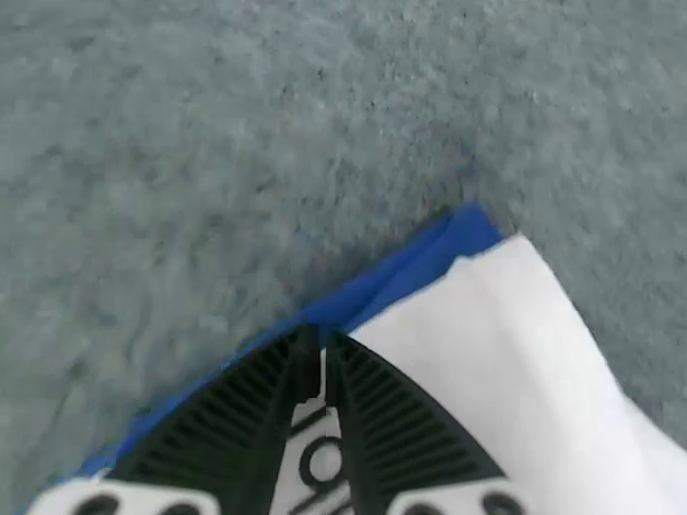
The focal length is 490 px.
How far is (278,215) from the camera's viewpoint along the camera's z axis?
0.605ft

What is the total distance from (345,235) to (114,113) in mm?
91

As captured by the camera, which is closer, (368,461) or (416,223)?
(368,461)

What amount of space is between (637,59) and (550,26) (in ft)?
0.173

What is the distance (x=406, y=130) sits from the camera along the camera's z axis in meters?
0.203

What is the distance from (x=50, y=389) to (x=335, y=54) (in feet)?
0.513

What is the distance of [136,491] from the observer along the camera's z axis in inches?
2.88

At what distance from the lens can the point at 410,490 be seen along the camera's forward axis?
0.263ft

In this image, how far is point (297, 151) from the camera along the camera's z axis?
0.189 m

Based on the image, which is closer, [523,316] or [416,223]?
[523,316]

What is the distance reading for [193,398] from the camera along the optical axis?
0.326ft

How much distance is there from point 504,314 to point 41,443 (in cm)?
14.9

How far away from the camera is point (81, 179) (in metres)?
0.167

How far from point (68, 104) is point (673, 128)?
0.895 feet

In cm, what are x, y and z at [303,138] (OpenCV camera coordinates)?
(-1.5, -4.6, 19.0)

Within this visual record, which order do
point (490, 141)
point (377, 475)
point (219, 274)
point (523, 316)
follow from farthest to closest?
point (490, 141), point (219, 274), point (523, 316), point (377, 475)

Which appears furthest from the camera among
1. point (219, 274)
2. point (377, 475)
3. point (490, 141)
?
point (490, 141)

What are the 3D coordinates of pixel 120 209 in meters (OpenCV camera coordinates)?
(-0.075, -0.016, 0.169)

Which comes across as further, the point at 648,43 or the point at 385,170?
the point at 648,43

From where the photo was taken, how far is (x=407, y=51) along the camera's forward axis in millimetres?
206

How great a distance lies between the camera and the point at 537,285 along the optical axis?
5.76 inches

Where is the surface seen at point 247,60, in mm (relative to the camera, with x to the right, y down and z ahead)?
(-36, -74, 187)

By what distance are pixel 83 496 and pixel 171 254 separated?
0.109 meters
